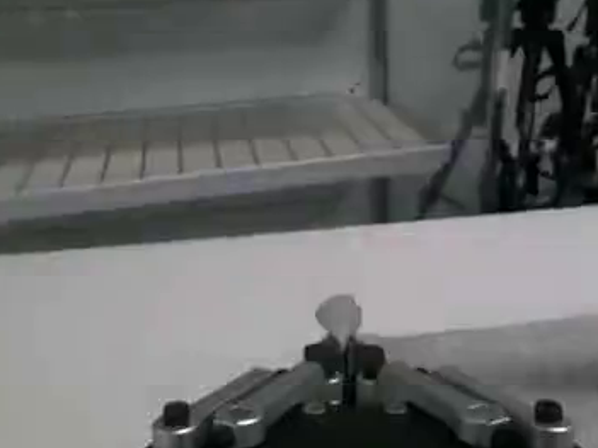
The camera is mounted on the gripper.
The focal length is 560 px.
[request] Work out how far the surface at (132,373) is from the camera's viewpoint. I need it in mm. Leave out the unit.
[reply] 354
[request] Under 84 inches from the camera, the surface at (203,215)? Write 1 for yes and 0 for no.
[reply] 1
